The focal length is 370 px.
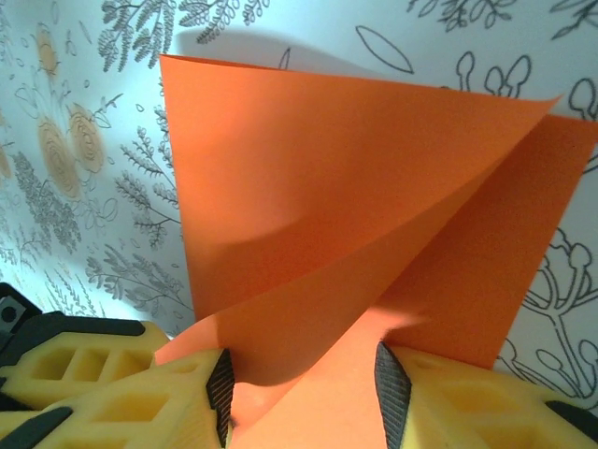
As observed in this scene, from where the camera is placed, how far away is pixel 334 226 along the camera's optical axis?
8.4 centimetres

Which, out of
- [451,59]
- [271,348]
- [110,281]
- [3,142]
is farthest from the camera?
[3,142]

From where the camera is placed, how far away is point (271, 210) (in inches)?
3.70

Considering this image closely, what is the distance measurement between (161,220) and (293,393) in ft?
0.261

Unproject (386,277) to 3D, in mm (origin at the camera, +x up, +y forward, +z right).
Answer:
(-11, 76, 18)

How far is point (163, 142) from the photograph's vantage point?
0.121 meters

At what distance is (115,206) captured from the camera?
16.1 centimetres

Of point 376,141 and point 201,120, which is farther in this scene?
point 201,120

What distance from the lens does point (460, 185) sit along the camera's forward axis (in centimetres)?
6.4

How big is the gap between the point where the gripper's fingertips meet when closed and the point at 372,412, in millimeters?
25

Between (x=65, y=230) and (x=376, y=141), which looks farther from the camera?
(x=65, y=230)

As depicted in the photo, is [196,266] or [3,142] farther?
[3,142]

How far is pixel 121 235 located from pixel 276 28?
0.126 meters

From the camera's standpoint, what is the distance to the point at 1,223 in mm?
316

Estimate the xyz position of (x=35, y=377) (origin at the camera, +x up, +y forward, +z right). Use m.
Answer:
(-0.045, 0.105, -0.078)

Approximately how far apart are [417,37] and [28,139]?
222 mm

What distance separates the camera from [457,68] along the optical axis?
6.1 centimetres

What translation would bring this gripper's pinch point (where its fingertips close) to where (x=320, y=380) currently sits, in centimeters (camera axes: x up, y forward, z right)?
(-1.0, 1.2, 0.4)

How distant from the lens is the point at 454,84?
0.062 meters

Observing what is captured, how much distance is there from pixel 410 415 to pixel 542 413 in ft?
0.071

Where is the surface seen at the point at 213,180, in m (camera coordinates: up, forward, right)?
(0.012, 0.103, -0.025)

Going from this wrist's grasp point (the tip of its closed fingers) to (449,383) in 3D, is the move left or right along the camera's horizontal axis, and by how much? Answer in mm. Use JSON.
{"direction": "right", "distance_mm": 28}

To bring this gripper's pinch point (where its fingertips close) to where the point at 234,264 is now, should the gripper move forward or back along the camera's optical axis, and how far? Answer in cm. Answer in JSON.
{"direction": "forward", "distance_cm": 2.0}

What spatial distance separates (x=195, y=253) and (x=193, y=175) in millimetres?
30

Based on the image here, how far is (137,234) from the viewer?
0.157 metres

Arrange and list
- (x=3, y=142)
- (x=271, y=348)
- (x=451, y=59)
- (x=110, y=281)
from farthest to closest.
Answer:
1. (x=3, y=142)
2. (x=110, y=281)
3. (x=271, y=348)
4. (x=451, y=59)

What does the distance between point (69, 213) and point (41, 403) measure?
0.128 meters
